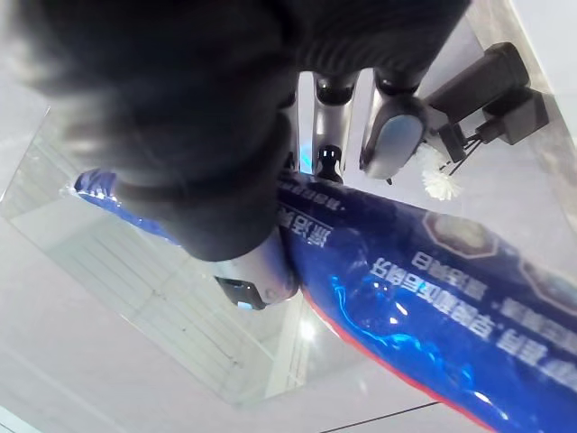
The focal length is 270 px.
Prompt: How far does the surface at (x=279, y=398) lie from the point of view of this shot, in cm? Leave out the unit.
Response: 85.4

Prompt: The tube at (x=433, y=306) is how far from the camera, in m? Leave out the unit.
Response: 0.071

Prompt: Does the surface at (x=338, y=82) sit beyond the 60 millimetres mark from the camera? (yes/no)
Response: yes

